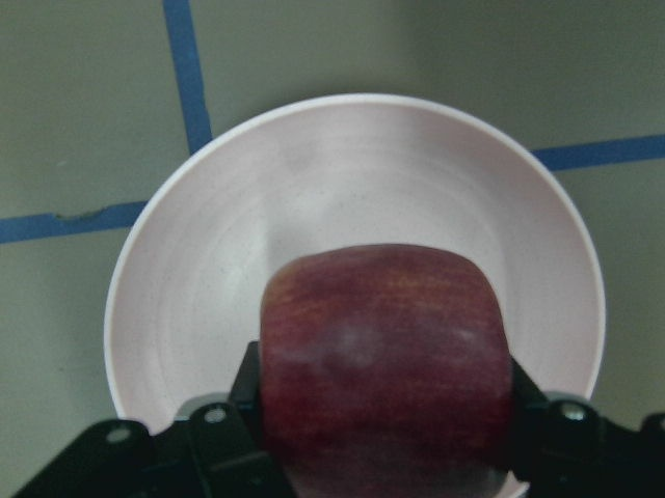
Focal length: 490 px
Prompt: How far is the spot at pixel [314, 431] from me, looking through this camera in inches? Roughly is fine. Format: JSON
Response: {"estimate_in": 5}

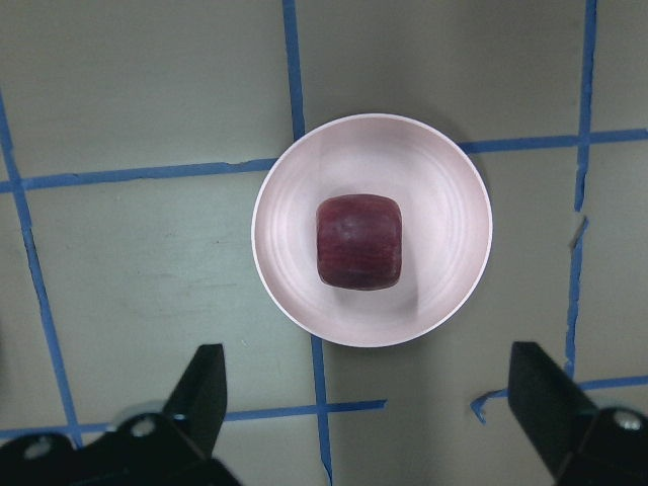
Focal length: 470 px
Prompt: How far is the spot at pixel [373, 415] from me, looking through this camera in inches? Roughly is fine. Format: JSON
Response: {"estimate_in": 18}

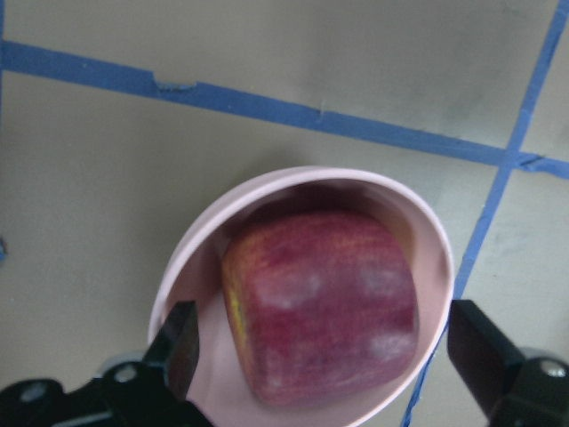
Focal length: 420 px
Prompt: How far is the spot at pixel [371, 116] from me, looking through this camera in inches? Roughly is fine. Format: JSON
Response: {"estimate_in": 8}

